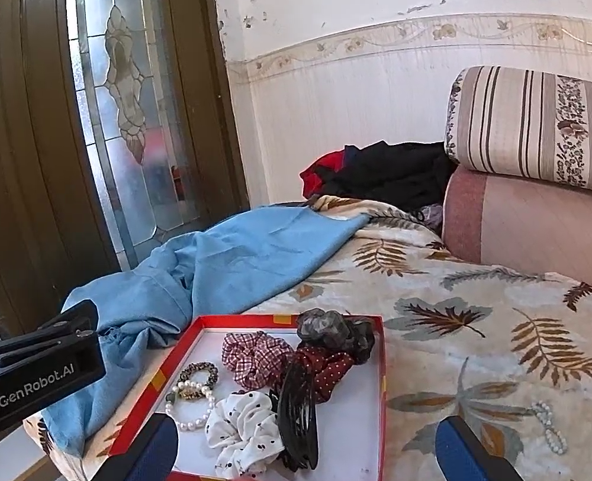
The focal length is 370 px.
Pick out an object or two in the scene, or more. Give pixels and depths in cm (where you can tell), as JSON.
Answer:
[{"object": "blue cloth", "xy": [218, 264], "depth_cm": 69.7}, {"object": "grey scrunchie", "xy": [333, 327], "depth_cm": 38.4}, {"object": "checked scrunchie", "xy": [253, 356], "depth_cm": 40.0}, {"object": "white spotted scrunchie", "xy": [245, 433], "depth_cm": 28.6}, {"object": "loose pearl bracelet", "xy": [546, 425]}]

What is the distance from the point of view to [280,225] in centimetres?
88.4

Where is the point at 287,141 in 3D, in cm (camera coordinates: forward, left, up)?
(137.1, 3.4, 38.7)

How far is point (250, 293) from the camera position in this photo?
1.988ft

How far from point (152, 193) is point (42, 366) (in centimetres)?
117.8

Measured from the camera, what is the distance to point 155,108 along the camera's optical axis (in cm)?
115.0

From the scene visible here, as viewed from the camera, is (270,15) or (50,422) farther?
(270,15)

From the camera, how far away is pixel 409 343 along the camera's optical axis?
0.445m

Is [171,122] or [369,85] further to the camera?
[171,122]

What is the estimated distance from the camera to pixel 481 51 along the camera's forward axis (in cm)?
80.7

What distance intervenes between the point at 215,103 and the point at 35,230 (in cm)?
79.5

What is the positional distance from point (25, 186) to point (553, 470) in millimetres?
1247

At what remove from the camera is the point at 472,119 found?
2.170ft

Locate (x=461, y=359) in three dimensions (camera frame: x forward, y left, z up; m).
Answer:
(0.395, -0.204, -0.139)

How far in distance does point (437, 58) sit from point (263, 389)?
3.195 ft

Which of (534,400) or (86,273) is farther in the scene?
(86,273)

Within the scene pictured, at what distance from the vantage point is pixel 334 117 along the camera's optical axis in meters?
1.194

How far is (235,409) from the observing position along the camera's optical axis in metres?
0.300
